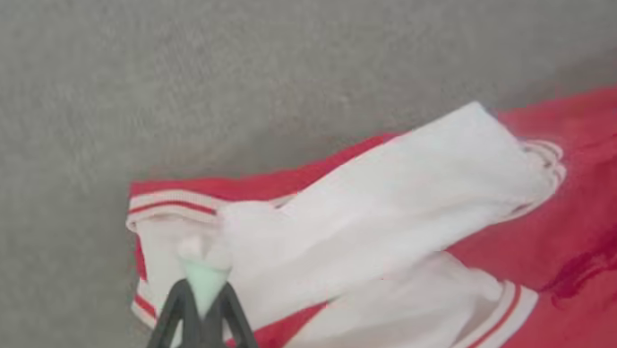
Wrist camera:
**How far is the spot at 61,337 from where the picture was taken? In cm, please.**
~20.1 cm

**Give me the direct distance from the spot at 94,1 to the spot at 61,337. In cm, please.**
~20.2 cm

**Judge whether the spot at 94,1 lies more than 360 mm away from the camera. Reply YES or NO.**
NO

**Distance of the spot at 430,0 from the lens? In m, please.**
~0.302 m

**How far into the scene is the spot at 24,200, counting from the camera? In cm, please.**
~21.6 cm

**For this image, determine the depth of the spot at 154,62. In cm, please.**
~25.5 cm

